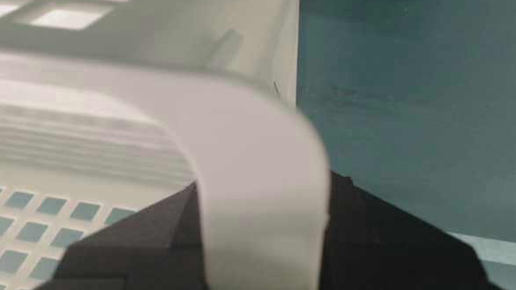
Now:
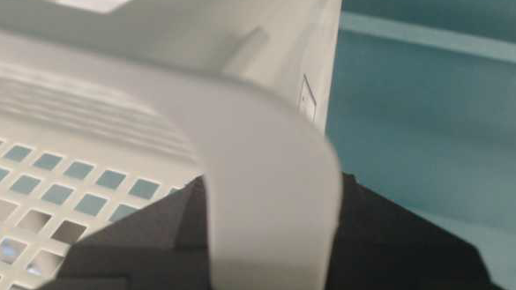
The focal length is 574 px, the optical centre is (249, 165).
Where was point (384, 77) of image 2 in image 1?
hidden
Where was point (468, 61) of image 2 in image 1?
hidden
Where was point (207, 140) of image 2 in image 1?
moved
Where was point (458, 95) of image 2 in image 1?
out of view
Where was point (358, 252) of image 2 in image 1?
on the gripper
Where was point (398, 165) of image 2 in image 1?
out of view
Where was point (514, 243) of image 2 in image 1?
out of view
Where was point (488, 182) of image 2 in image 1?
out of view
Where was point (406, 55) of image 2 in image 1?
hidden
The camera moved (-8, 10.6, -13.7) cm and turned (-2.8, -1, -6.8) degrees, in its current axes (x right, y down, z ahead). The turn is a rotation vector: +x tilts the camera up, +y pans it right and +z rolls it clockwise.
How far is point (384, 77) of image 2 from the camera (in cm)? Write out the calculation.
Same point in image 1: hidden, so can't triangulate
Estimated depth ≈ 41.1 cm
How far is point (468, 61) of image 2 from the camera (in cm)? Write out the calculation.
Same point in image 1: hidden, so can't triangulate
Estimated depth ≈ 38.3 cm
